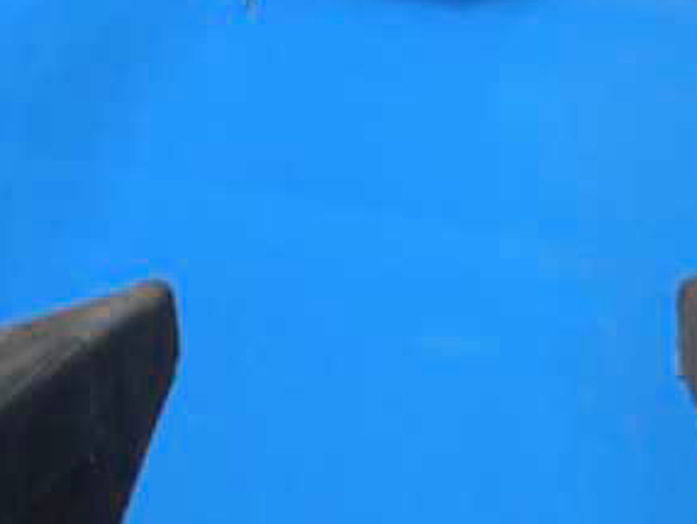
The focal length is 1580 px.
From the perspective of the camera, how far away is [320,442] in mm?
504

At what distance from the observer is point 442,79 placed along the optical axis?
2.181ft

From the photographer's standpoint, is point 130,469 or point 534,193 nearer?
point 130,469

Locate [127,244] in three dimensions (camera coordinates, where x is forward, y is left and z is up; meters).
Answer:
(0.562, 0.077, 0.006)

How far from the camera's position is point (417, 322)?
55.2 centimetres

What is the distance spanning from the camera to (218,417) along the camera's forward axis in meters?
0.505

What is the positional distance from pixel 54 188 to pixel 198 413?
0.392 ft

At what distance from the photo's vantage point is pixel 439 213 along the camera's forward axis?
59.9 centimetres

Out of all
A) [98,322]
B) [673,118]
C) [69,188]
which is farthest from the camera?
[673,118]

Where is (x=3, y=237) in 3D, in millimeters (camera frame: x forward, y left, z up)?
(554, 118, 8)

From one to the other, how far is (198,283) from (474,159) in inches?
5.29

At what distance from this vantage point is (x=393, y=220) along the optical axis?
0.591 metres

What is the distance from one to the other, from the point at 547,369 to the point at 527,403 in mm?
19

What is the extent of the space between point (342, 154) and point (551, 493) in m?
0.178

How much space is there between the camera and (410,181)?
61.0 centimetres

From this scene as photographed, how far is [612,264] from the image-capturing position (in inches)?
23.15

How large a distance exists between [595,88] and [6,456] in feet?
1.877

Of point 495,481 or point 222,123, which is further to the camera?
point 222,123

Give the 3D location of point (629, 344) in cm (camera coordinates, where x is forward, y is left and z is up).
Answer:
(55.6, -9.9, -2.9)

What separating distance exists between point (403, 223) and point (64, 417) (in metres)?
0.464

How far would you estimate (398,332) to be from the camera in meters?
0.547

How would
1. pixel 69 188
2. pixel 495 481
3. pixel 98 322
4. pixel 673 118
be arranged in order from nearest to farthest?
pixel 98 322, pixel 495 481, pixel 69 188, pixel 673 118

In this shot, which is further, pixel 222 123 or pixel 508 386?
pixel 222 123
